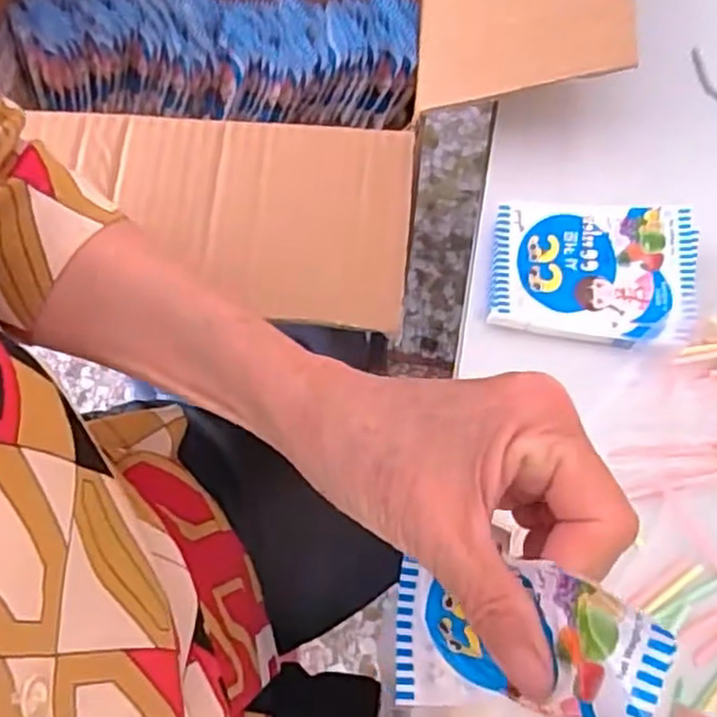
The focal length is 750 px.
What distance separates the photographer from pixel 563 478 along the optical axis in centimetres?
21.9

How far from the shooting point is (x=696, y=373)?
0.397 metres

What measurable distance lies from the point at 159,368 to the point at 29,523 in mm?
75

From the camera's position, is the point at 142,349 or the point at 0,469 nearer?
the point at 0,469

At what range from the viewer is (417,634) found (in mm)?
251

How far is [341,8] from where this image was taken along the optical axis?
2.162 feet

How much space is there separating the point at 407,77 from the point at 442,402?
507mm

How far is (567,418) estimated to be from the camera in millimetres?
224

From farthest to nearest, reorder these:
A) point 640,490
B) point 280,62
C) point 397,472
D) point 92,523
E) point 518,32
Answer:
point 280,62 > point 518,32 > point 640,490 > point 92,523 > point 397,472

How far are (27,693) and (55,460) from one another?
0.228 feet

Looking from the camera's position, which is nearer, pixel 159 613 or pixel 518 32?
pixel 159 613

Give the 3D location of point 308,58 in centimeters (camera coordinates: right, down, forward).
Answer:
(-4.4, -26.4, 66.2)

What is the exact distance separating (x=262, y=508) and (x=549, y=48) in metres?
0.511

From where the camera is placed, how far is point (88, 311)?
0.966ft

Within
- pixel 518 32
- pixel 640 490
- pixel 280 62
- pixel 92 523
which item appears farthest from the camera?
pixel 280 62

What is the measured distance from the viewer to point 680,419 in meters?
0.388

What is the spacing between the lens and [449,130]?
1.202 metres

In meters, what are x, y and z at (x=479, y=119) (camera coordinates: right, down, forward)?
(0.194, -0.381, 1.198)

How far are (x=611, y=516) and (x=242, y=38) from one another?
580 millimetres

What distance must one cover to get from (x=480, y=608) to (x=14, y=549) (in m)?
0.142

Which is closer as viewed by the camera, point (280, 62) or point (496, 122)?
point (496, 122)

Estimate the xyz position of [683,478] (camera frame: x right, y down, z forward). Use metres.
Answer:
(0.165, 0.061, 0.379)

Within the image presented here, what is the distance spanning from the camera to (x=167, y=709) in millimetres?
269
